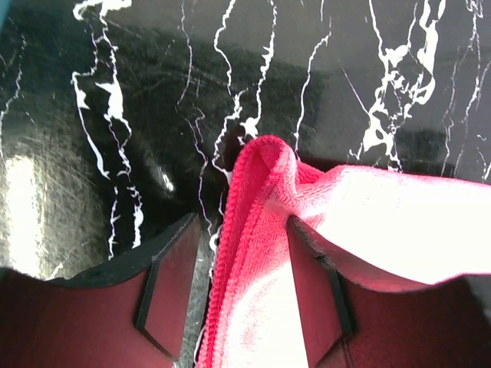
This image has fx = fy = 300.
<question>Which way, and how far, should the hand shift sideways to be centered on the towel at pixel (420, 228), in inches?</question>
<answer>right: 5.0</answer>
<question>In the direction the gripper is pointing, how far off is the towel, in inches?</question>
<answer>1.4</answer>
